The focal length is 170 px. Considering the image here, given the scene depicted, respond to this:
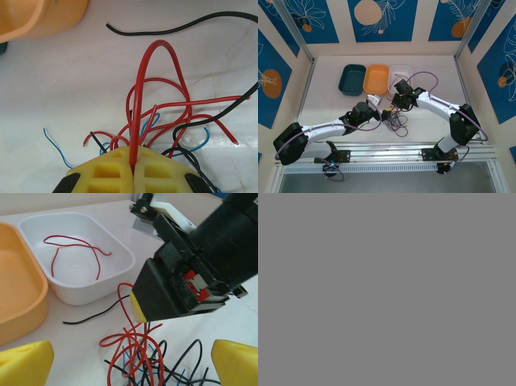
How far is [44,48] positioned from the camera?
0.751 ft

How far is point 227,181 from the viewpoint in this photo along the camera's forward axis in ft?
0.534

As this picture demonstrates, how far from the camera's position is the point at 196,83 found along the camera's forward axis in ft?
0.503

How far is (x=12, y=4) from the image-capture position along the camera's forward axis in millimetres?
229

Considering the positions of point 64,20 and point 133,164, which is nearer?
point 133,164

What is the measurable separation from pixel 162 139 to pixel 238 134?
71 mm

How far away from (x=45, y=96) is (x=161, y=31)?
19.5cm

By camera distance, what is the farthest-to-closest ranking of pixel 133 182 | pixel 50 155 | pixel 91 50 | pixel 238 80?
pixel 50 155 → pixel 91 50 → pixel 238 80 → pixel 133 182

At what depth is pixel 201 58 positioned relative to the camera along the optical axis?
0.146 m

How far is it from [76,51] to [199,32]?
0.462 ft

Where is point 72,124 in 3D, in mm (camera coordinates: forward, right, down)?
(242, -82, 41)

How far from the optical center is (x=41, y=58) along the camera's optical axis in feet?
0.775

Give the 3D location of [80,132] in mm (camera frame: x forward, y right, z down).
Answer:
(238, -69, 51)

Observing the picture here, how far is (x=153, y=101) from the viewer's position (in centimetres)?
17.7

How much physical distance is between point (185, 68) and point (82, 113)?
14.5 centimetres

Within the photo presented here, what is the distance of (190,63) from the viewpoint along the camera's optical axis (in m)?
0.151

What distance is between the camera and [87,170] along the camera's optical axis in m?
0.066

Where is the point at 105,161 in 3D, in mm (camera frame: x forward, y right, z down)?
(74, -10, 29)

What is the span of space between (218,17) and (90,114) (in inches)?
6.92

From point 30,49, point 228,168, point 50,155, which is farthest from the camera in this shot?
point 50,155

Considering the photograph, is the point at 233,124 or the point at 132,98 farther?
the point at 132,98

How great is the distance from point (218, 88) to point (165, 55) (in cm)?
5.6
